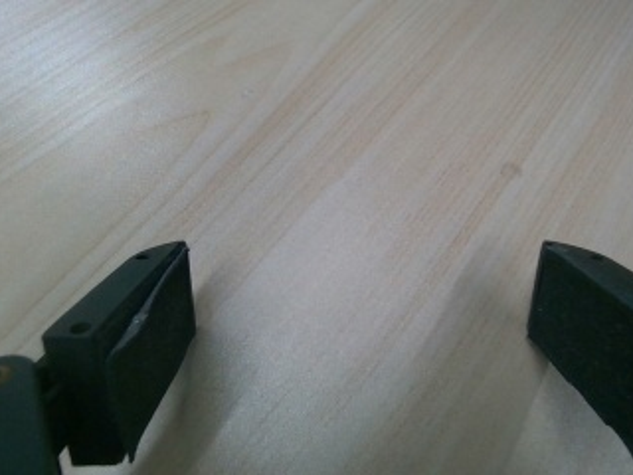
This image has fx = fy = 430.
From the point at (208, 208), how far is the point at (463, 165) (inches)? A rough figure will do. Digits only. 3
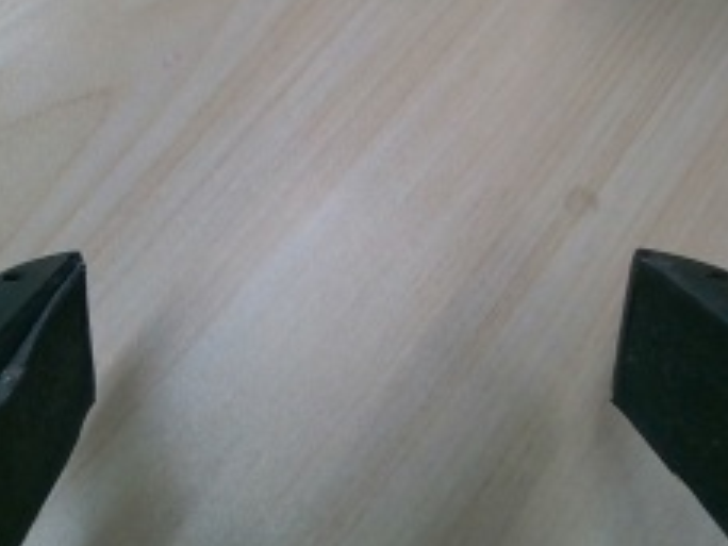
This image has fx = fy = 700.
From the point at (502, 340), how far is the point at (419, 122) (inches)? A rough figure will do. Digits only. 2
